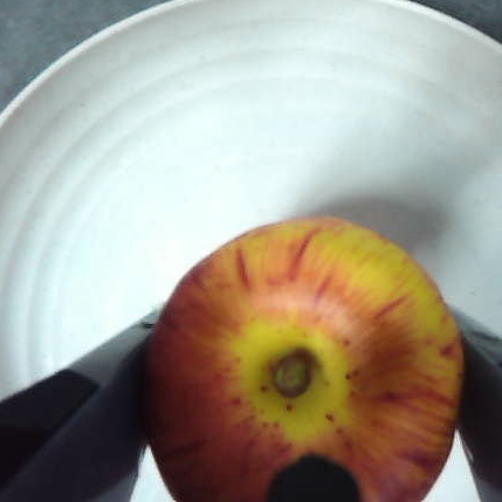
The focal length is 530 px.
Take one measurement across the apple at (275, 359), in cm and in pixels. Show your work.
Real size ≈ 6.1 cm
Edges: (146, 359), (462, 359)
Size in the image = 462 − 146 = 316 px
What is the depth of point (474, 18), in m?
0.160
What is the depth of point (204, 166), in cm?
16.3
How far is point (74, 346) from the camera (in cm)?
16.6
